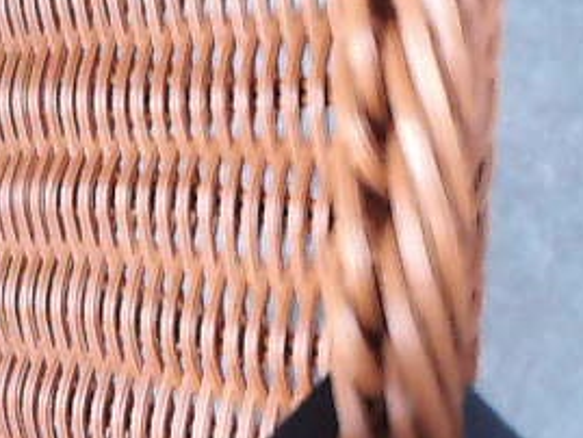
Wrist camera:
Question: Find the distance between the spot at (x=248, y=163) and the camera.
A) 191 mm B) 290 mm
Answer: A

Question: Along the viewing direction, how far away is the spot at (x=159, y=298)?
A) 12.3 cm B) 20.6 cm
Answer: B

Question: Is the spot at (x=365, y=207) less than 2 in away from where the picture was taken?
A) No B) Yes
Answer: A

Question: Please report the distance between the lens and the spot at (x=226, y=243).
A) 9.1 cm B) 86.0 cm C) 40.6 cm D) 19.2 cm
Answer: D

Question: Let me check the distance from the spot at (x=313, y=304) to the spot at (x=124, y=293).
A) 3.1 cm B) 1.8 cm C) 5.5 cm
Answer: C

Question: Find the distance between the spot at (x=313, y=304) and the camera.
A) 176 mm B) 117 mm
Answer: A

